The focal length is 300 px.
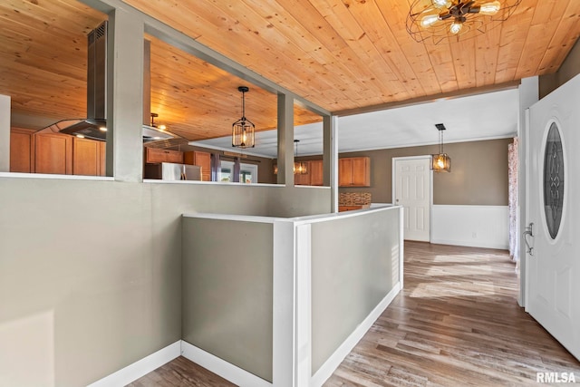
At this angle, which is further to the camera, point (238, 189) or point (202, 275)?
point (238, 189)

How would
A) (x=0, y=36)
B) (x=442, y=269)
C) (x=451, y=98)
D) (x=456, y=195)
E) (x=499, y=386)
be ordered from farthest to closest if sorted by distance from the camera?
(x=456, y=195) > (x=442, y=269) > (x=451, y=98) > (x=0, y=36) > (x=499, y=386)

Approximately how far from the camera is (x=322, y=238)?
181 cm

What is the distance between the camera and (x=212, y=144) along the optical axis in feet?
24.3

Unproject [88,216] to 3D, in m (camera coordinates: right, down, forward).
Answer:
(-1.14, 0.13, 1.68)

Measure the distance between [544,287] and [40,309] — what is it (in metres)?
3.64

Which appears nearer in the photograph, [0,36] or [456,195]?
[0,36]

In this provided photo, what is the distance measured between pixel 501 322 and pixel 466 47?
242 centimetres

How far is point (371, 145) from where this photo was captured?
7.39 metres

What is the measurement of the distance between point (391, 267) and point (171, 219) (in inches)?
93.4

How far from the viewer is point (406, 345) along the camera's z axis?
2283 millimetres

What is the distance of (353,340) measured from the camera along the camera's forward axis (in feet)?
7.41

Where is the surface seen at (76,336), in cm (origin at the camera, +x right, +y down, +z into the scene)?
(-118, 79, 164)

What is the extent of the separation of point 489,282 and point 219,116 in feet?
14.7

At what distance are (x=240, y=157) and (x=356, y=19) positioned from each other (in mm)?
6694

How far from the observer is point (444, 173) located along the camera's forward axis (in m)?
6.87

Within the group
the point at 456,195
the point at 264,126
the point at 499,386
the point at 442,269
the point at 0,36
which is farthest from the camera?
the point at 456,195

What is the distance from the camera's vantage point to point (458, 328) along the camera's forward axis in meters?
2.57

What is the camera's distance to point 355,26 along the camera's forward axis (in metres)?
2.14

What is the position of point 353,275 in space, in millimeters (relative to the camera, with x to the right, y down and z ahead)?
(486, 627, 2258)

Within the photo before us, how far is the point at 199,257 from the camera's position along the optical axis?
80.9 inches

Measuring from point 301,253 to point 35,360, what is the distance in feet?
4.75

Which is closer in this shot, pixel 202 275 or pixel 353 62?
pixel 202 275
